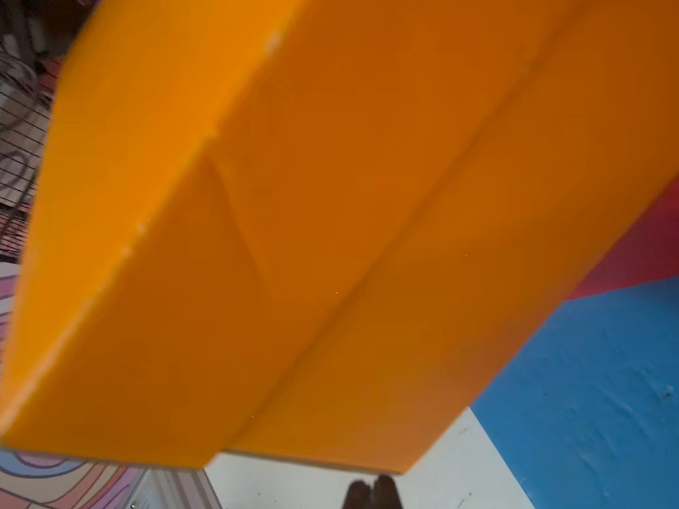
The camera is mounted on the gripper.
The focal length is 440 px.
What's the extra depth of the spot at pixel <282, 449> beyond the spot at pixel <278, 289>?
A. 23 centimetres
B. 12 centimetres
C. 4 centimetres
D. 7 centimetres
=> C
